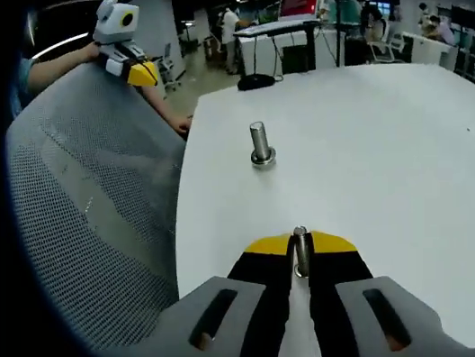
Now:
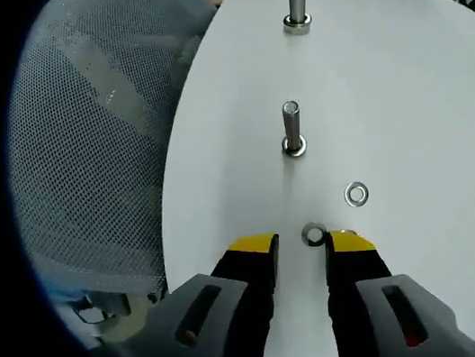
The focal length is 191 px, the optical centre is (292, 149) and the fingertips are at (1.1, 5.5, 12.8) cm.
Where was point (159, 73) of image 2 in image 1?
[138, 193]
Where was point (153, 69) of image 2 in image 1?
[131, 189]
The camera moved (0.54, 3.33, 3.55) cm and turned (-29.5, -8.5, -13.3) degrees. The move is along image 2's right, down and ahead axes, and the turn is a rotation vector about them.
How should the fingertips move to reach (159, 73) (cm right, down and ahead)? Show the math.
Same point in image 1: (138, 193)
Lens distortion: too large to triangulate
Depth by eye ~ 19.7 cm
Right of the camera ~ -18.0 cm
Down from the camera ~ -10.3 cm
From the fingertips = (right, down, depth) - fingertips = (-18.0, -10.3, 19.7) - (1.1, 5.5, 12.8) = (-19.1, -15.8, 6.9) cm
Is that point where the fingertips would close? no
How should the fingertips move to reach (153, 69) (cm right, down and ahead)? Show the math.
Same point in image 1: (131, 189)
Lens distortion: too large to triangulate
Depth by eye ~ 18.7 cm
Right of the camera ~ -18.5 cm
Down from the camera ~ -10.6 cm
From the fingertips = (right, down, depth) - fingertips = (-18.5, -10.6, 18.7) - (1.1, 5.5, 12.8) = (-19.6, -16.1, 5.9) cm
Is that point where the fingertips would close? no
